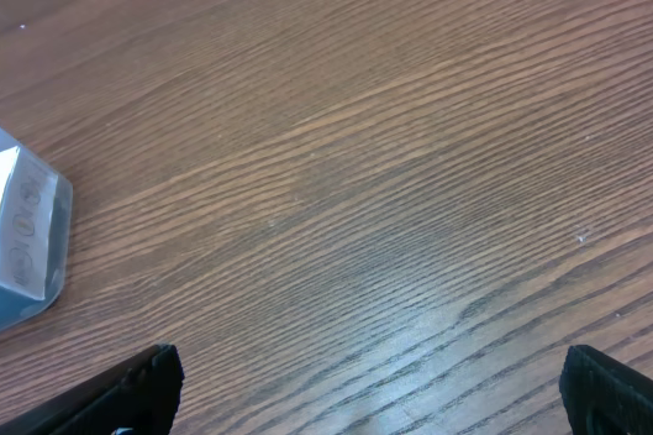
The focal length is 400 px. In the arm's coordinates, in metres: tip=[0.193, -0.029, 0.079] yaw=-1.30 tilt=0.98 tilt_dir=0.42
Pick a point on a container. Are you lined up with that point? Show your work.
Container: pixel (30, 247)
Spot straight below the gripper: (408, 408)
Offset right in the image ~ -0.226 m
Offset up in the image ~ 0.089 m
Image right, in the arm's axes = (cos(yaw), sin(yaw)) = (cos(-1.30), sin(-1.30)) = (0.267, -0.964)
Image up, in the arm's axes = (-sin(yaw), cos(yaw)) = (0.964, 0.267)
Move = offset right * image right + offset up * image up = -0.226 * (0.267, -0.964) + 0.089 * (0.964, 0.267) = (0.025, 0.242) m
New position = tip + move = (0.193, -0.029) + (0.025, 0.242) = (0.218, 0.213) m
Length of the move = sqrt(0.025**2 + 0.242**2) = 0.243 m
Lined up (within 0.02 m)? 0.243 >= 0.02, so no
